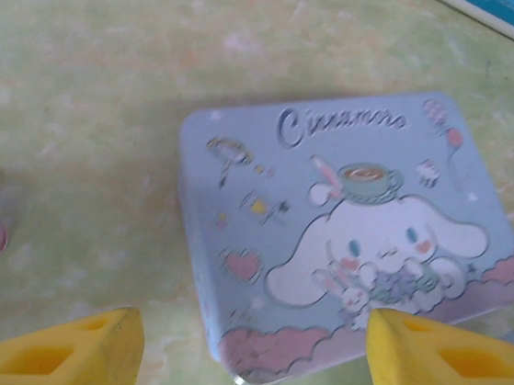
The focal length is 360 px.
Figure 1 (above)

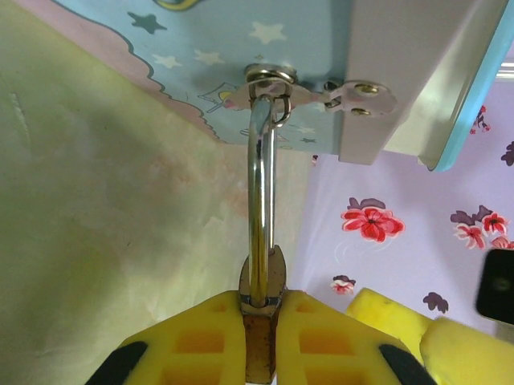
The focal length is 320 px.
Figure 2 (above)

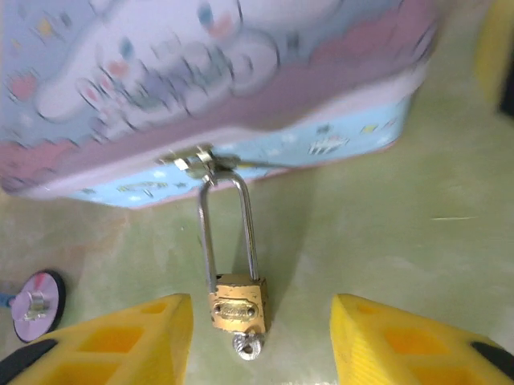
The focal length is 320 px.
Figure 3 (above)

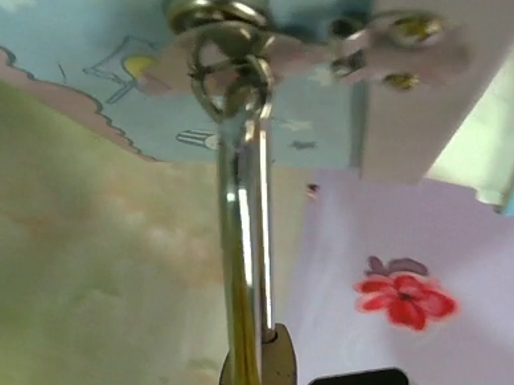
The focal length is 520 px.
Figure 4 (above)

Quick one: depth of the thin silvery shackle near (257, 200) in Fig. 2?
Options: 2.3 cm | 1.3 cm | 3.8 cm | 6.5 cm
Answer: 6.5 cm
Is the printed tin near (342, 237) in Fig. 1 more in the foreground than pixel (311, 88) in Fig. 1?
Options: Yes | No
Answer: Yes
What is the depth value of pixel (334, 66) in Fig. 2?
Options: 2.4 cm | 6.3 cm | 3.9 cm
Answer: 6.3 cm
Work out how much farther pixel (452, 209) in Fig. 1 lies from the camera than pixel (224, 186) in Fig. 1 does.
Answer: 3.1 cm.
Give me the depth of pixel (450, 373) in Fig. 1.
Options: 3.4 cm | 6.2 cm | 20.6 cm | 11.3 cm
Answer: 6.2 cm
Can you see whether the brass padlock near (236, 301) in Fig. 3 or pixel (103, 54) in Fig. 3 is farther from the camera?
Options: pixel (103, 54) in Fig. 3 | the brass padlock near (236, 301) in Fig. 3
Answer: the brass padlock near (236, 301) in Fig. 3
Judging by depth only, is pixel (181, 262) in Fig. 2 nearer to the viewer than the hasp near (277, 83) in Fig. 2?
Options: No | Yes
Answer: No
